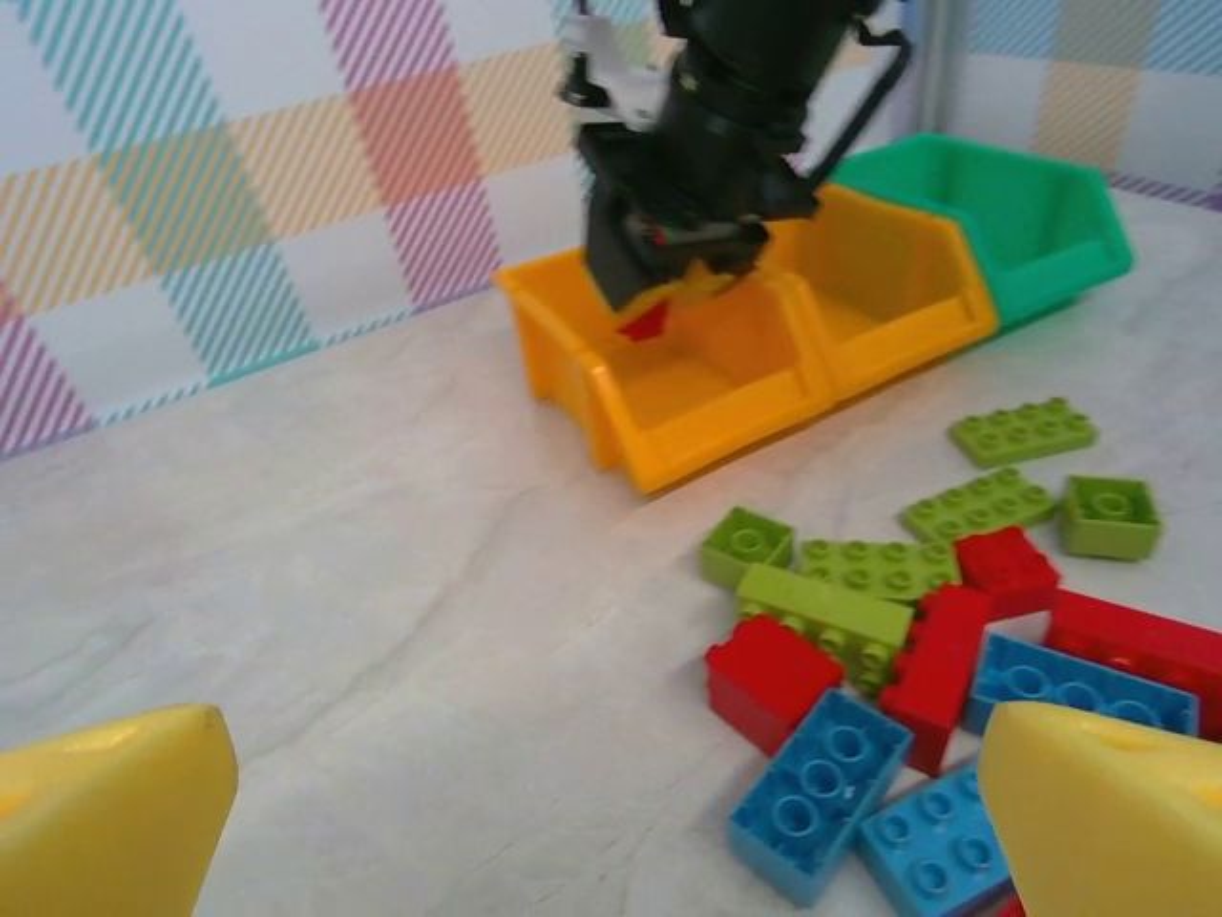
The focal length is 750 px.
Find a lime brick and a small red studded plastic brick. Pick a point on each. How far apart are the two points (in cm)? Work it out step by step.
Lime brick: at (860, 629), depth ~ 27.6 cm
Small red studded plastic brick: at (770, 673), depth ~ 26.7 cm
Offset across the image ~ 3.8 cm
Depth offset = 27.6 - 26.7 = 0.9 cm
Straight-line distance = sqrt(offset across the image**2 + depth offset**2) = sqrt(3.8**2 + 0.9**2) = 3.9 cm
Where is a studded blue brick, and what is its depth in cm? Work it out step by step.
Position in the image: (829, 774)
Edges: (763, 875), (870, 708)
Span in pixels = sqrt((870 - 763)**2 + (875 - 708)**2) = 198 px
Real span ~ 6.6 cm
Depth = focal length * real span / span in pixels = 750 * 6.6 / 198 = 25.0 cm
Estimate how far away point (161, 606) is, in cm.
38.1
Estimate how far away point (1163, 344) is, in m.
0.444
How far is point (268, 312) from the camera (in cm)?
59.5
